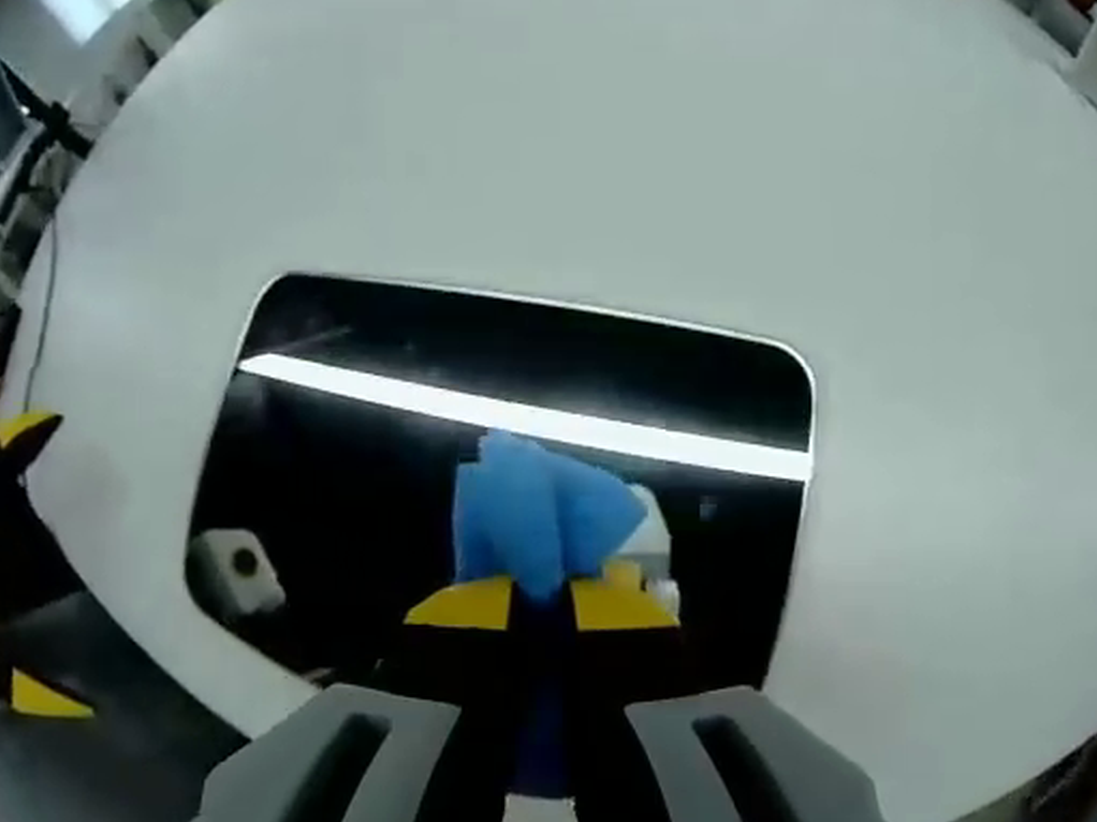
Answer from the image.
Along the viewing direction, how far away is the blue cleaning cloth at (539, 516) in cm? 10.8 centimeters
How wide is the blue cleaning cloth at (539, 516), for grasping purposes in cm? 4.5 centimeters
